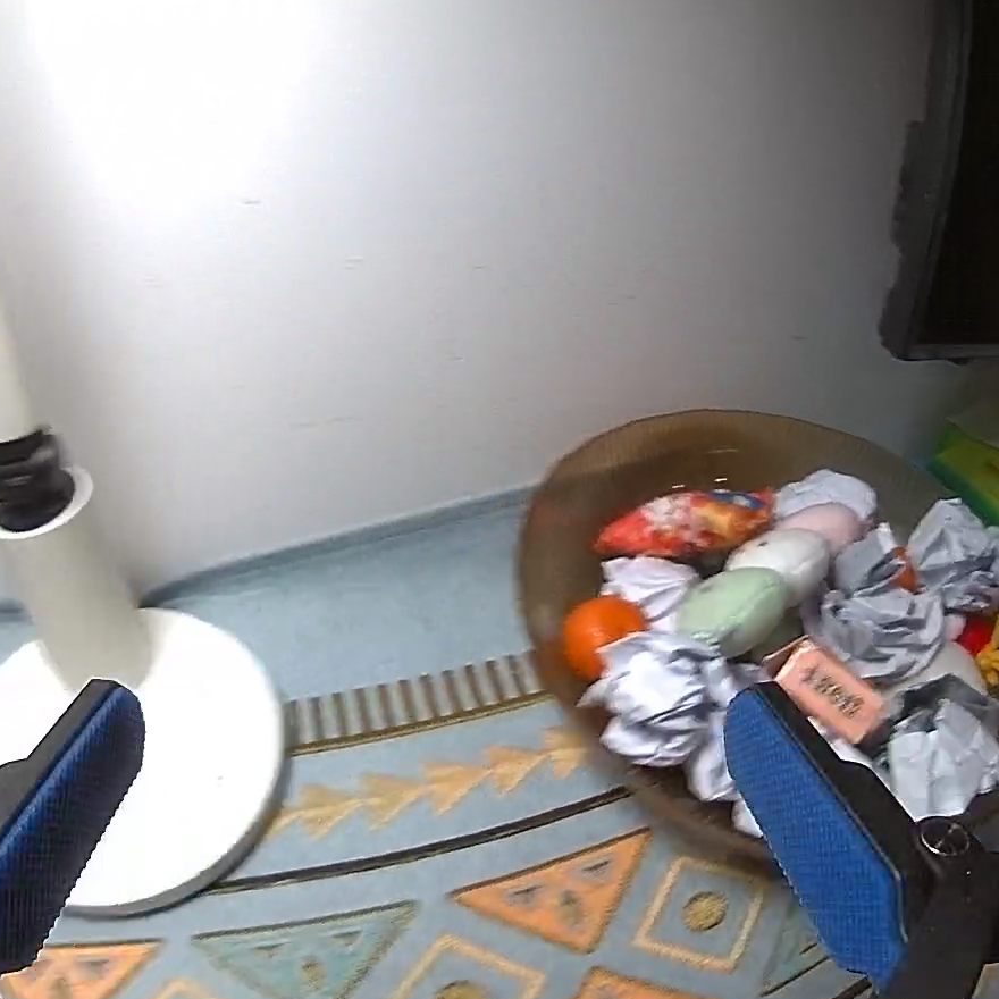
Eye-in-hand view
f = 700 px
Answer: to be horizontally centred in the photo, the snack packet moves left.
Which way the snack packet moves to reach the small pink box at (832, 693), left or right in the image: right.
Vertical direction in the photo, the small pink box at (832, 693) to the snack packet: up.
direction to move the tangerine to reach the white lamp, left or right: left
